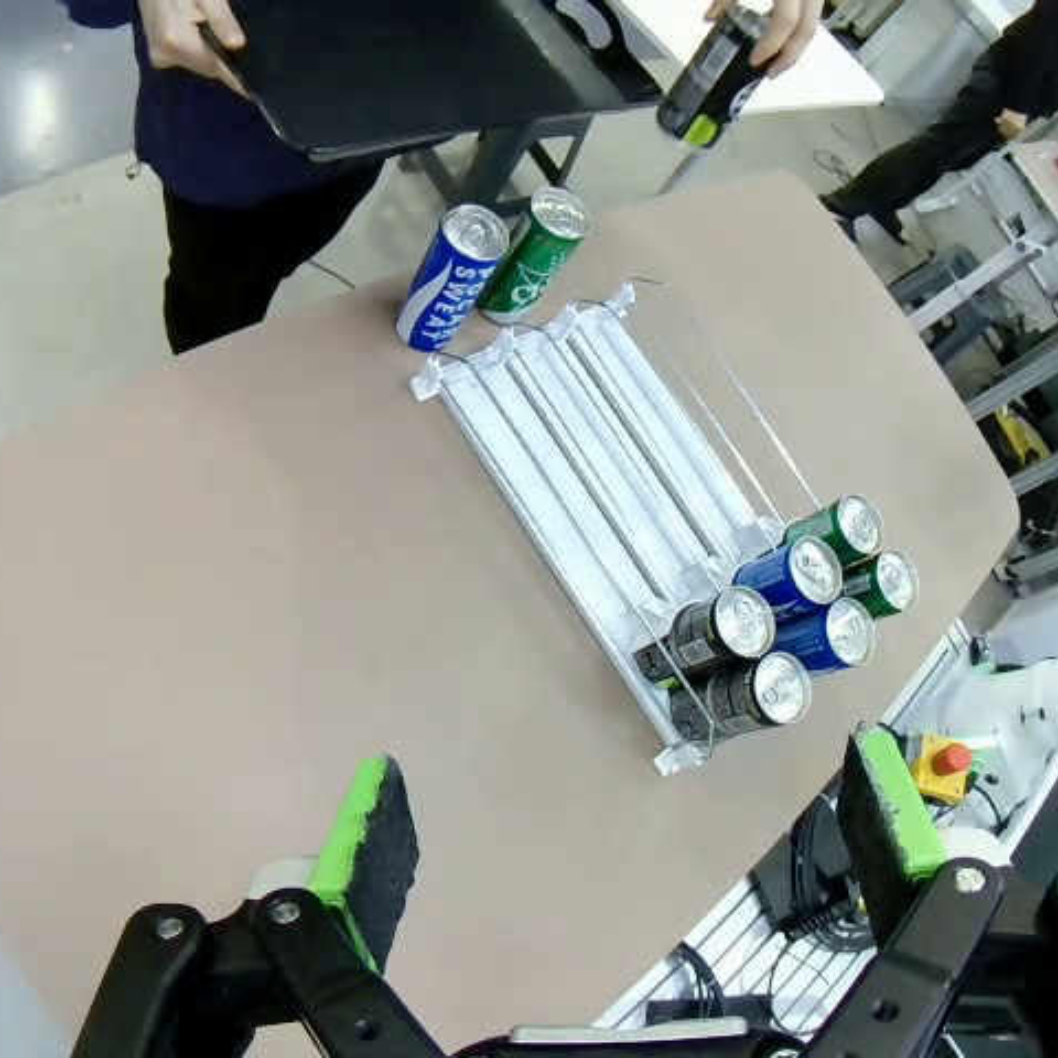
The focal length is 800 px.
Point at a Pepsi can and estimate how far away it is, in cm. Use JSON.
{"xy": [834, 638], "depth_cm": 55.7}
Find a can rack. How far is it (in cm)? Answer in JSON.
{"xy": [642, 519], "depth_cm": 68.2}
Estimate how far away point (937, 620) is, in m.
0.828
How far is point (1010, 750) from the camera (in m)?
0.883
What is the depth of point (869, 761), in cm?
12.1
